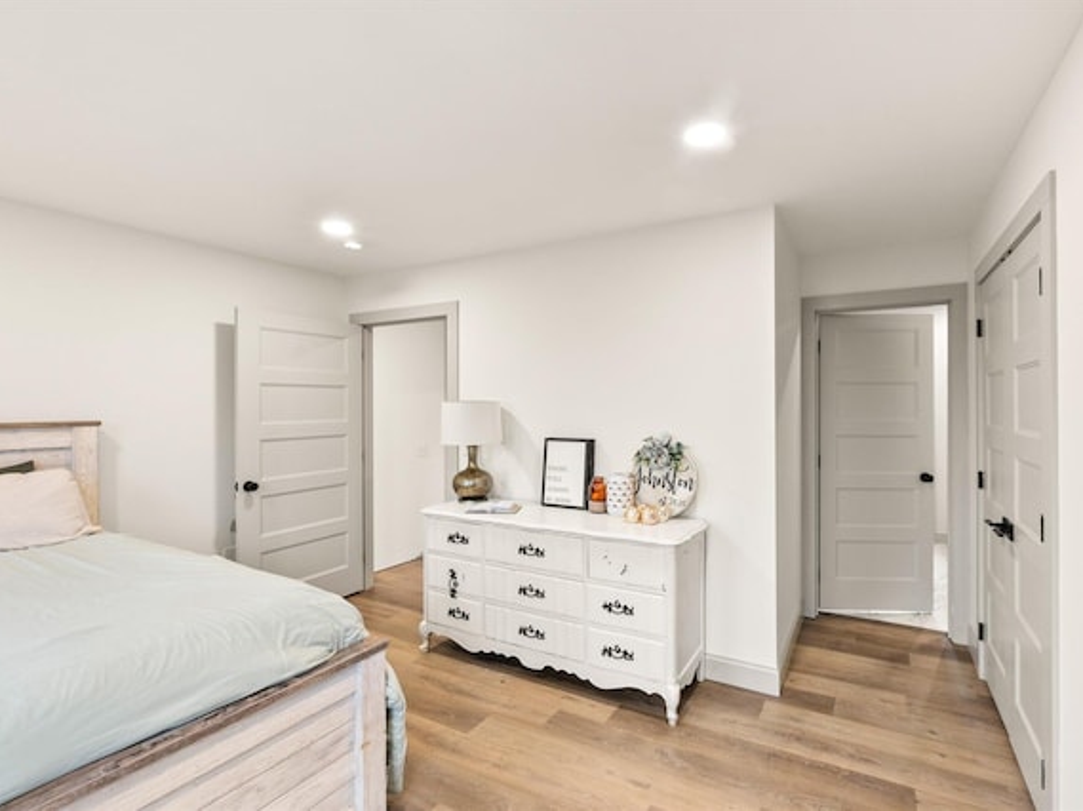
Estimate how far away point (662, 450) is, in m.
2.992
